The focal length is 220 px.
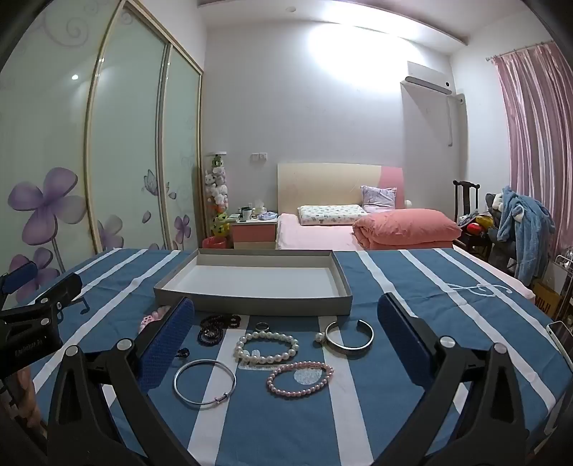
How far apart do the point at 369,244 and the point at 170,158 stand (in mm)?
1726

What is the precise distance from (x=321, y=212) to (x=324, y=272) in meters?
1.672

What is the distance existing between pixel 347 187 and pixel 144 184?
196.4 centimetres

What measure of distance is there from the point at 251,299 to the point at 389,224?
1.185 metres

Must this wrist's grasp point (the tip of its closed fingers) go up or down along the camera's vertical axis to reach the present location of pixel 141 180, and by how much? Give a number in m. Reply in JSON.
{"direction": "up", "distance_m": 0.403}

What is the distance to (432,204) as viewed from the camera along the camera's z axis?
7.960ft

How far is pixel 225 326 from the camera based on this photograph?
0.292 meters

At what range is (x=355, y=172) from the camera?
2.293m

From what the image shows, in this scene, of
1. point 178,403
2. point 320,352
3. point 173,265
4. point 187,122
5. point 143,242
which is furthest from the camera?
point 187,122

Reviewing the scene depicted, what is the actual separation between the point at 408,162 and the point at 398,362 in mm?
2700

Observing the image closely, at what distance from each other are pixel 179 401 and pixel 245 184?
2.370 m

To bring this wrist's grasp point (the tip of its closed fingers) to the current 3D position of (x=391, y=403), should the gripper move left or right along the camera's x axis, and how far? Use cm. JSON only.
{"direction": "right", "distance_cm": 10.5}

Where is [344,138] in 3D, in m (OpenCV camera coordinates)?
(0.654, -1.054, 2.265)

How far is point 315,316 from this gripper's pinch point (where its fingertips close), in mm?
210

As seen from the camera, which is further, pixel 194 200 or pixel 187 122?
pixel 194 200

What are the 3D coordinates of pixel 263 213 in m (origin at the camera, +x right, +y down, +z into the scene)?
(-0.242, -0.206, 2.324)

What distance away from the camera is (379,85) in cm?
207.9

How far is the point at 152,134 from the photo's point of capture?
4.407 feet

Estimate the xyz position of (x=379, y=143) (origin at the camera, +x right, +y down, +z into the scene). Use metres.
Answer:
(1.084, -1.041, 2.268)

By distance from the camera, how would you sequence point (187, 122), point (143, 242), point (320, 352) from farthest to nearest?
point (187, 122), point (143, 242), point (320, 352)

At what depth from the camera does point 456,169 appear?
7.572 feet

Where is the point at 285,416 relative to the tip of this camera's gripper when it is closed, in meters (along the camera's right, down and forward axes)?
(-0.002, 0.138, 0.026)

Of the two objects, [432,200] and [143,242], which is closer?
[143,242]

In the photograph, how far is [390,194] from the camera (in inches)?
88.50

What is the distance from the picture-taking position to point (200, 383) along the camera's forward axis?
18.9 cm

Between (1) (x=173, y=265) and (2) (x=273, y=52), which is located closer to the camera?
(1) (x=173, y=265)

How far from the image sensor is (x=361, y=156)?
231.2cm
